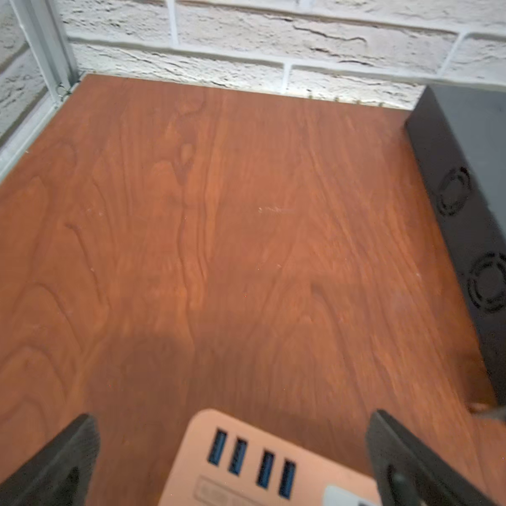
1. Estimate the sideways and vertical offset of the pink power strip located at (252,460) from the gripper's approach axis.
0.7 centimetres to the right / 3.5 centimetres down
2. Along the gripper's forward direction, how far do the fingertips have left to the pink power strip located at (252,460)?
0.8 centimetres
